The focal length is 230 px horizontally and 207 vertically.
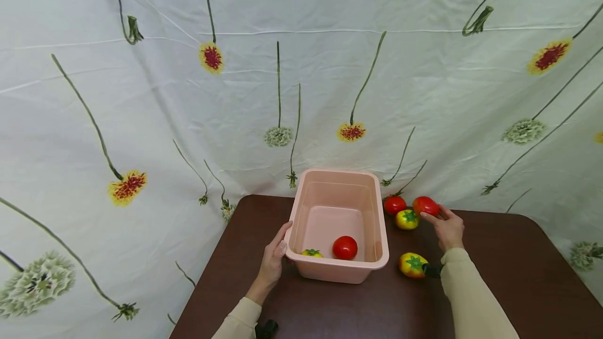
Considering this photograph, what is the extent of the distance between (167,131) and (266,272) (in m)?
0.411

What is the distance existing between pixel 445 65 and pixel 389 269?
0.585 m

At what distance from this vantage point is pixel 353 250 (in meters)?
0.627

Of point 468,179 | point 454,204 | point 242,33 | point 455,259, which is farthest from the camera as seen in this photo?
point 454,204

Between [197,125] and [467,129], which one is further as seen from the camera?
[197,125]

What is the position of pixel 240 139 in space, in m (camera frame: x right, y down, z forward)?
(-0.192, -0.089, 0.604)

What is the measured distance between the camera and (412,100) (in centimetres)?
50.7

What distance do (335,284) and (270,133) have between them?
1.568ft

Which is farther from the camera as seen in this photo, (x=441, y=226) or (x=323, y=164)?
(x=323, y=164)

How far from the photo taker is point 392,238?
75.7cm

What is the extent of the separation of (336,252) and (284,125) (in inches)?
15.79

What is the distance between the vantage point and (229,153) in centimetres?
63.8

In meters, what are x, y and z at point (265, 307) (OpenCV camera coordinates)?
(-0.115, 0.371, 0.551)

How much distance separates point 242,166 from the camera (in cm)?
69.3

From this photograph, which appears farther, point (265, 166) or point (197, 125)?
point (265, 166)

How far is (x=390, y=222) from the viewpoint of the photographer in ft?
2.488

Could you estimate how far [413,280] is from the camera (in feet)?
2.009

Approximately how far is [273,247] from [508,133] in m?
0.659

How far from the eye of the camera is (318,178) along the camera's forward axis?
0.739m

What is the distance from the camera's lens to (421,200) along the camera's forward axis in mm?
662

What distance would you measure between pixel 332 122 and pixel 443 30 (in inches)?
11.51

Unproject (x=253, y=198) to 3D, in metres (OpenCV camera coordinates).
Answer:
(-0.236, 0.125, 0.899)

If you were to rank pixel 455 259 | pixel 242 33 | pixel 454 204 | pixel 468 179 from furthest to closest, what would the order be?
pixel 454 204 > pixel 468 179 > pixel 455 259 > pixel 242 33
